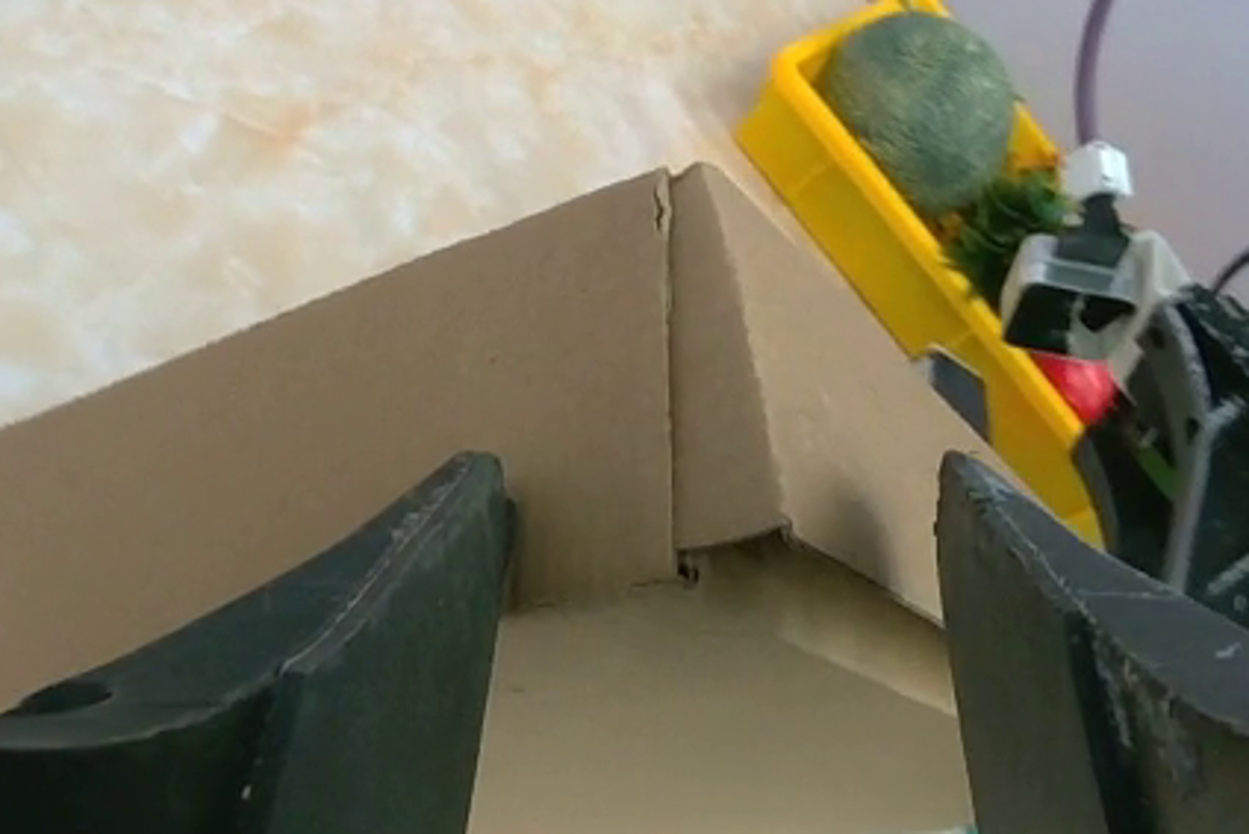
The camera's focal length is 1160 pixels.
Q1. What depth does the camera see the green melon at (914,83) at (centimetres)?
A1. 62.8 centimetres

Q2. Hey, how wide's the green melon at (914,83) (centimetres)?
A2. 11.4 centimetres

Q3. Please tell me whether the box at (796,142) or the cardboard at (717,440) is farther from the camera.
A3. The box

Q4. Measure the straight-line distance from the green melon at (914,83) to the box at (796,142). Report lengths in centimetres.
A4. 7.2 centimetres

